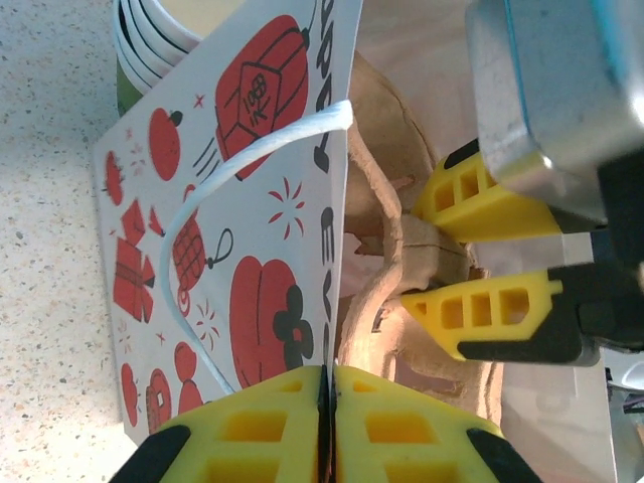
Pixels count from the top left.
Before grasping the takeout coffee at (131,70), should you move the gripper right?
Nope.
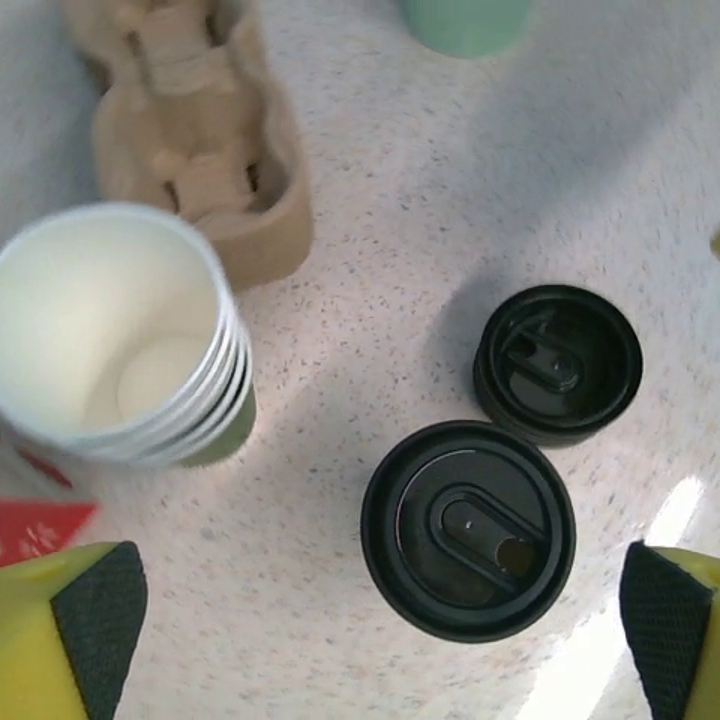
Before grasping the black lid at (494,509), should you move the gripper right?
Yep.
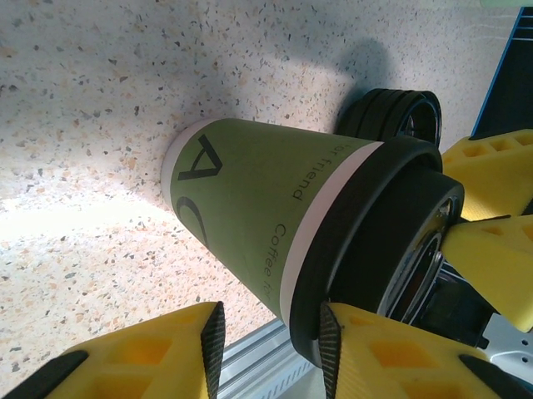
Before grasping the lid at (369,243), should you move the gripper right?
Yep.
